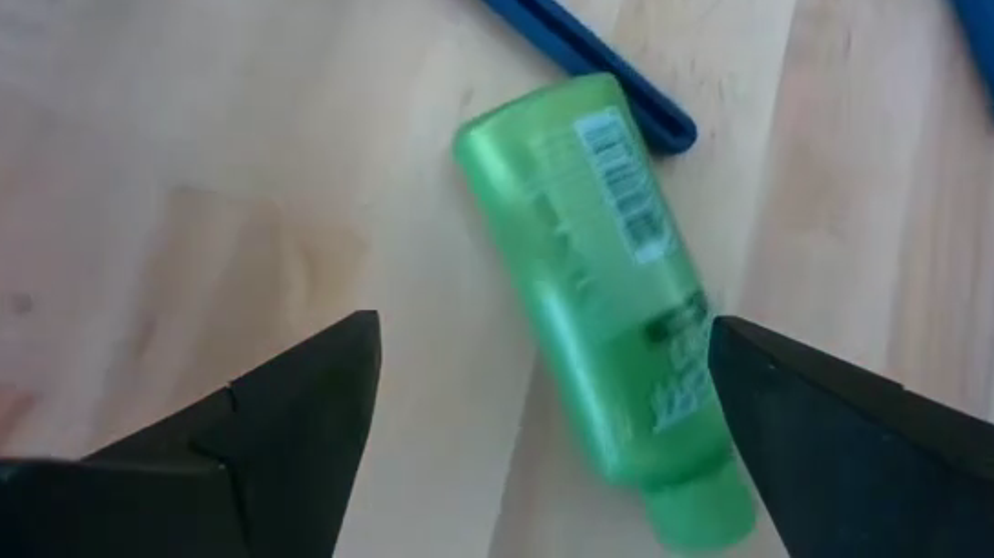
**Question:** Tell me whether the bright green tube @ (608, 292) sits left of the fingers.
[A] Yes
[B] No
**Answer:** B

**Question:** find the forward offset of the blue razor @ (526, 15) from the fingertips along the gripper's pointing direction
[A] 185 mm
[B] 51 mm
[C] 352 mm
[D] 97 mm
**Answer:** B

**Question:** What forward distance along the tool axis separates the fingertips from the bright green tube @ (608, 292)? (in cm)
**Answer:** 0.8 cm

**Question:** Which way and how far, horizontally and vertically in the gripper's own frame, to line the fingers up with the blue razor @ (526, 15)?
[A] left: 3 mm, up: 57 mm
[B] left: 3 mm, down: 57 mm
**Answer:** A

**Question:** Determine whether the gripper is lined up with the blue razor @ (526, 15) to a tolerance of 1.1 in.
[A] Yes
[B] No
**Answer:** B

